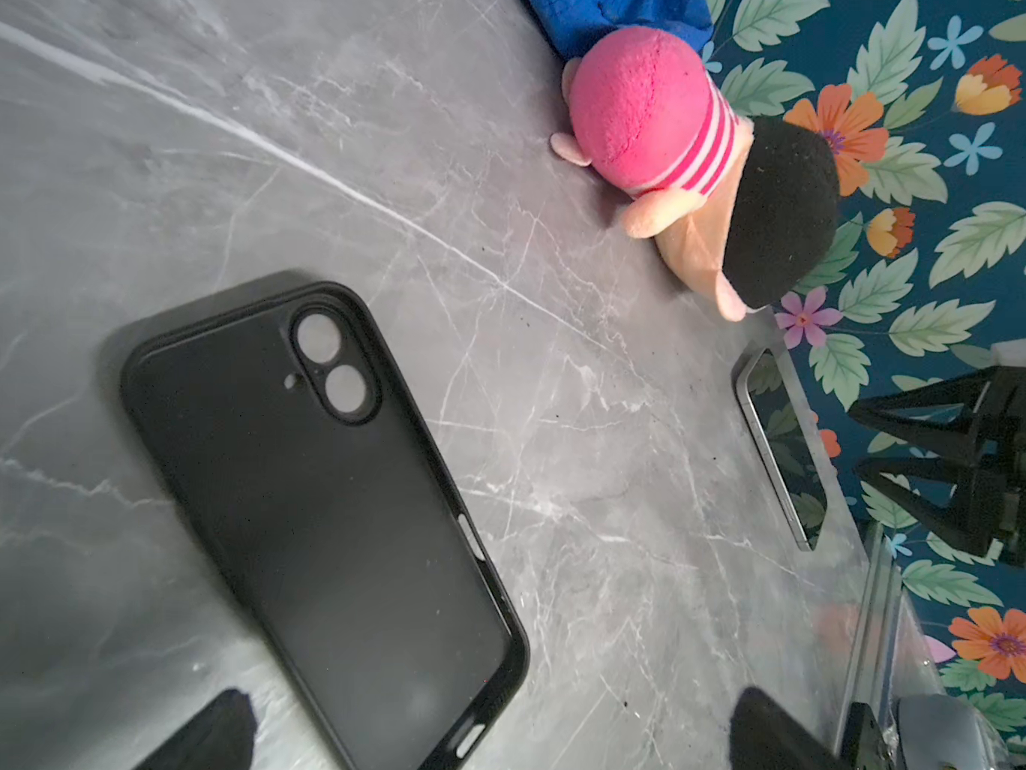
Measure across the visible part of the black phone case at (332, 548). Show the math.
Actual size ≈ 7.8 cm
Opposite edges: (236, 603), (453, 482)
Size in the image = √((453 − 236)² + (603 − 482)²) = 248 px
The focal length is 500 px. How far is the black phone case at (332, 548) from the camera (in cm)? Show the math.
Depth = focal length × actual size ÷ size in the image = 500 × 7.8 ÷ 248 = 15.7 cm
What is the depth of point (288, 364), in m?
0.160
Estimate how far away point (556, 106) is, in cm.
29.0
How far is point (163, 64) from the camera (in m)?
0.153
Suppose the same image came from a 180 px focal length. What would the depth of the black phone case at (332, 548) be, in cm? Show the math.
Depth = focal length × actual size ÷ size in the image = 180 × 7.8 ÷ 248 = 5.7 cm
